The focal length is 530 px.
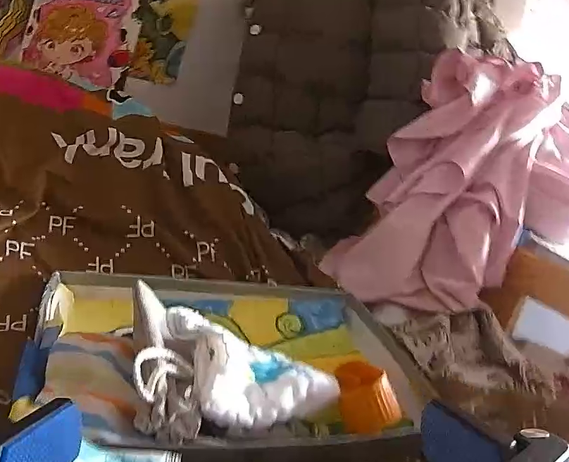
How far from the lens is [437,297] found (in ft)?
2.027

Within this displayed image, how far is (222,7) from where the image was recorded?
1.187 meters

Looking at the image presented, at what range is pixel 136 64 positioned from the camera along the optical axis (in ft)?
3.692

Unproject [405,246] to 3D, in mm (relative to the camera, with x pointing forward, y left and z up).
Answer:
(653, -153, -18)

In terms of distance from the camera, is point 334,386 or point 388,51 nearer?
point 334,386

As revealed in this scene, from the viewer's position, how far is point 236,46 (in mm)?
1235

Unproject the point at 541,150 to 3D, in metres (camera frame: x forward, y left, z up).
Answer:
(0.693, -0.372, 0.122)

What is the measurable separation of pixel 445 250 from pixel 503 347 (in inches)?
6.13

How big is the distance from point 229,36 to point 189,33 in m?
0.102

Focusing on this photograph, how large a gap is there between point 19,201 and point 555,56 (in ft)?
6.377

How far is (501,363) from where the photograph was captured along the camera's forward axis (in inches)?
20.43

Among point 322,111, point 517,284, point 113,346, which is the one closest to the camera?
point 113,346

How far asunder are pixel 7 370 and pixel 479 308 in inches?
20.59

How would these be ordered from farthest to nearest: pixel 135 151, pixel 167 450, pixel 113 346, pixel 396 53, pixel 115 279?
pixel 396 53
pixel 135 151
pixel 115 279
pixel 113 346
pixel 167 450

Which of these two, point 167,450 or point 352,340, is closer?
point 167,450

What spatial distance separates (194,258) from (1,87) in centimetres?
39.3

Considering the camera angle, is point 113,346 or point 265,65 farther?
point 265,65

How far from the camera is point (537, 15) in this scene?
1.560 meters

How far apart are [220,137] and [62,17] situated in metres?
0.456

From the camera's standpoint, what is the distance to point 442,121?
0.732m

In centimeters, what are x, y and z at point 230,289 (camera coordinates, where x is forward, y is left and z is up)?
(60.1, 6.2, -6.7)

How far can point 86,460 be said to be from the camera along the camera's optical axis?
28.3 centimetres

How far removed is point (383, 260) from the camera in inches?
26.03
